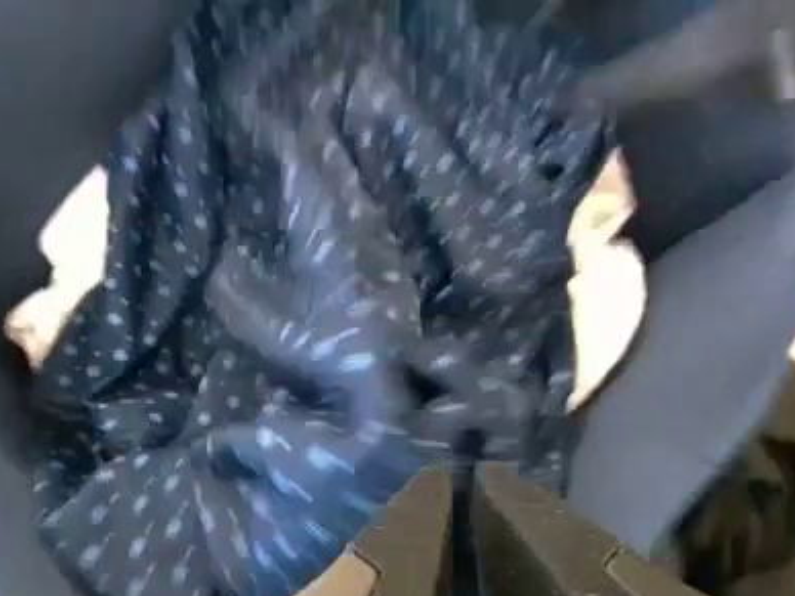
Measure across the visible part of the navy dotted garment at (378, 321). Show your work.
Actual size: about 21.9 cm
Edges: (99, 285), (573, 347)
Size in pixels = sqrt((573 - 99)^2 + (347 - 285)^2) = 478 px
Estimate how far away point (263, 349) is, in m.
0.277
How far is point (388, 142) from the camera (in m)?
0.290
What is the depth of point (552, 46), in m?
0.330
